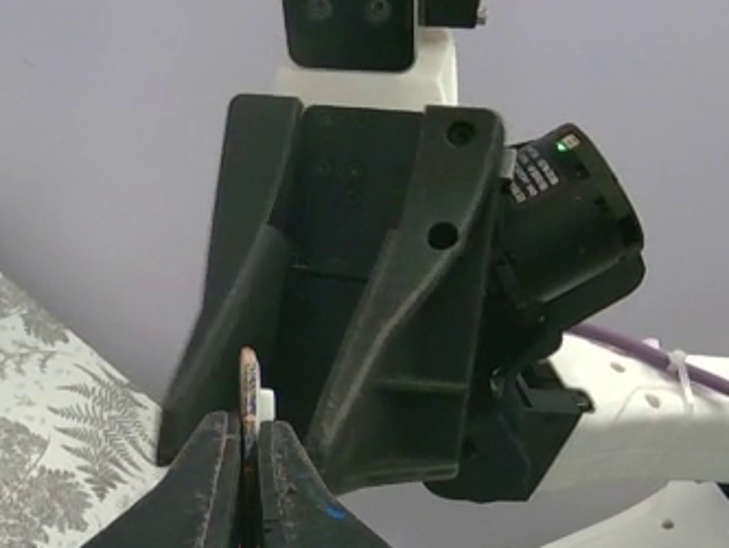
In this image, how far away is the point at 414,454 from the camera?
0.223 m

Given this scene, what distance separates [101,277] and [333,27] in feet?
1.827

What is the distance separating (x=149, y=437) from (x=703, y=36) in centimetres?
53.2

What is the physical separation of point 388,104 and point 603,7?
457 millimetres

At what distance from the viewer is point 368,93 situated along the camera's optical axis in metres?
0.271

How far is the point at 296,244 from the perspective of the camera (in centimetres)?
25.2

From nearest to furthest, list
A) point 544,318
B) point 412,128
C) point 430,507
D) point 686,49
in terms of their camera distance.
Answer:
point 412,128 < point 544,318 < point 686,49 < point 430,507

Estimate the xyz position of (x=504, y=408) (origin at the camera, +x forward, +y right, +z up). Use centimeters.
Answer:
(34.3, 5.4, -5.3)

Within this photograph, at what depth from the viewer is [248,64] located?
27.85 inches

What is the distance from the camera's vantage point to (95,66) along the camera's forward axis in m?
0.713

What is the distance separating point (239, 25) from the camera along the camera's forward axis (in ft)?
2.292

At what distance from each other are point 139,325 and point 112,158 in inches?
6.10

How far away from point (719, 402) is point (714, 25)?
1.164 feet

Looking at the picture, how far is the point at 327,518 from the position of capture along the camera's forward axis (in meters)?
0.096

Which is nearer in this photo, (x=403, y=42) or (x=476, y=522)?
(x=403, y=42)

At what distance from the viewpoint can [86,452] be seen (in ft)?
2.100

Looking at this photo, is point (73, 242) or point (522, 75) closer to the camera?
point (522, 75)

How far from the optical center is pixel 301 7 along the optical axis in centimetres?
26.4

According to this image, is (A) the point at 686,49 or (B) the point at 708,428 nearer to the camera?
(B) the point at 708,428

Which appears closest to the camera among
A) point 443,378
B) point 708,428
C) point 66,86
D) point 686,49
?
point 443,378

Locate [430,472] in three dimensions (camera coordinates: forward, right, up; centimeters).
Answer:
(22.3, 1.7, -5.1)

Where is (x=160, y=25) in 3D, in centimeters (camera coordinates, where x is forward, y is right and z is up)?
(70.1, -16.7, 20.3)

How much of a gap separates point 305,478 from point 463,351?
12.7 cm
